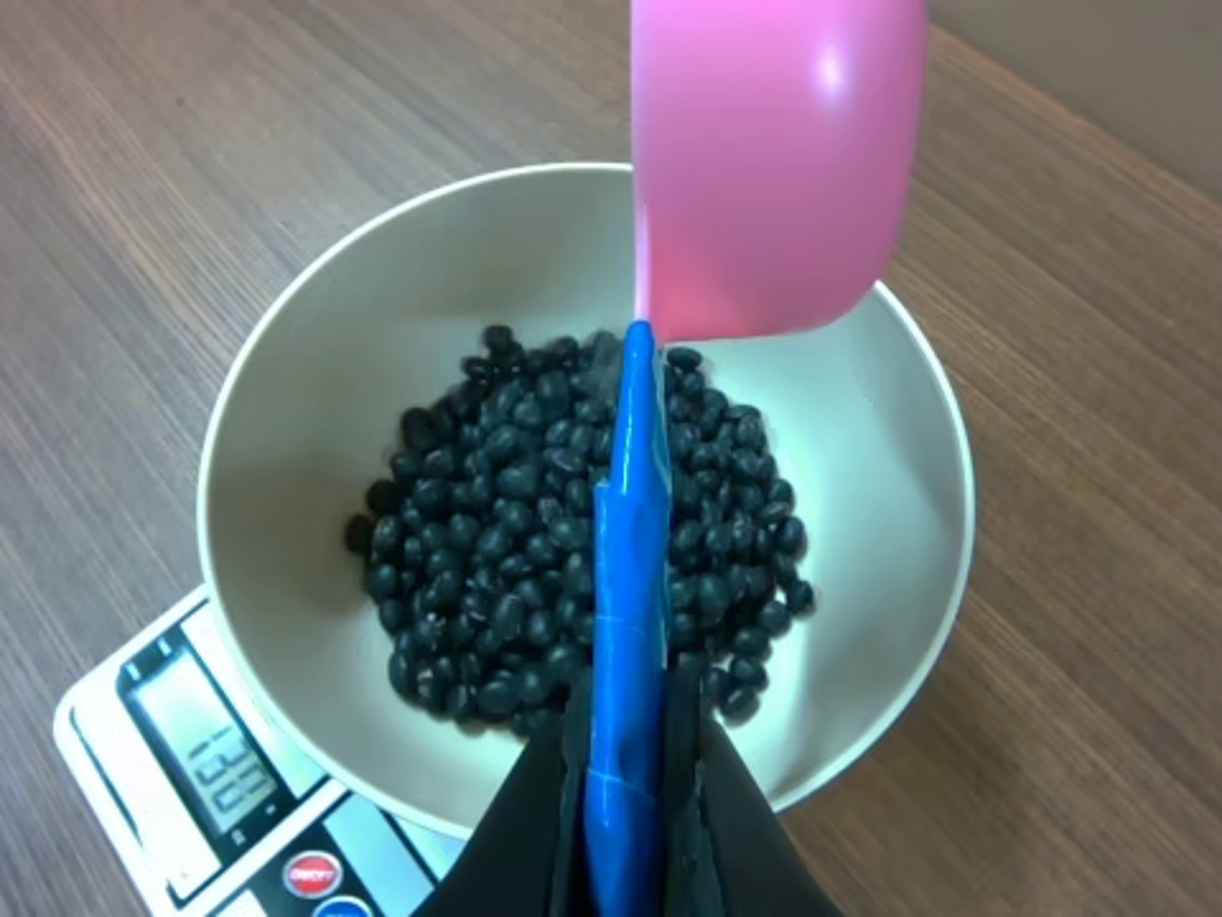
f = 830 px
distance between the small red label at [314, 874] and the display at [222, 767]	4.0 cm
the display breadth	1.9 cm
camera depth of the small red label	21.4 cm
